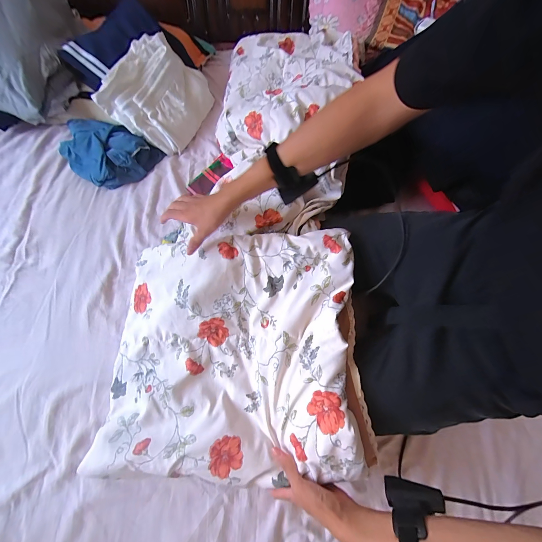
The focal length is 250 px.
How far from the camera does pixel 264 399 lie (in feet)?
1.426

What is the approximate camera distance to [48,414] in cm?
48.9

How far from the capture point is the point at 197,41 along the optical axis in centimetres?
75.1

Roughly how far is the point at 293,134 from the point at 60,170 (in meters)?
0.642

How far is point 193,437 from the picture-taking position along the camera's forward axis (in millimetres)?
412

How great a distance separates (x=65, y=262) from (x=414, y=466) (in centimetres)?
85.0

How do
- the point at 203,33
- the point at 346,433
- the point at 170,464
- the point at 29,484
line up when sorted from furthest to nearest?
the point at 203,33, the point at 29,484, the point at 170,464, the point at 346,433

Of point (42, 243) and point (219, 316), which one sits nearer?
point (219, 316)

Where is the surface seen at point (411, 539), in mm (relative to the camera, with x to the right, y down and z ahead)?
(156, 298, 280)

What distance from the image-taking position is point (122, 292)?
1.908 feet

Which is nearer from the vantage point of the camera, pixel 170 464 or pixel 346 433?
pixel 346 433

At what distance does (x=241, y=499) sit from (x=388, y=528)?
27.0 centimetres

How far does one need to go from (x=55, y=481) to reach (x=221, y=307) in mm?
426

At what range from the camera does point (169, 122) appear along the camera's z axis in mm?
654

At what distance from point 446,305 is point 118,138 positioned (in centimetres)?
78.7

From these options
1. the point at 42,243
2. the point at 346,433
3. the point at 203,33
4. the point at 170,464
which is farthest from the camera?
the point at 203,33

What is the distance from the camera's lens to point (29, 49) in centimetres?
56.8

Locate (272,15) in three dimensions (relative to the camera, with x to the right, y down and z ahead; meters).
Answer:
(0.005, -0.872, 0.864)

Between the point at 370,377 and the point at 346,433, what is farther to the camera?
the point at 370,377

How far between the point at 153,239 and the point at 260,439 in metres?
0.486

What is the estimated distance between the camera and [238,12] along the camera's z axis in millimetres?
810

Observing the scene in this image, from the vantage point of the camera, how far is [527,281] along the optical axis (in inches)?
11.91

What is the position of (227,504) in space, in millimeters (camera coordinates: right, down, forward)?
(-78, 421, 457)
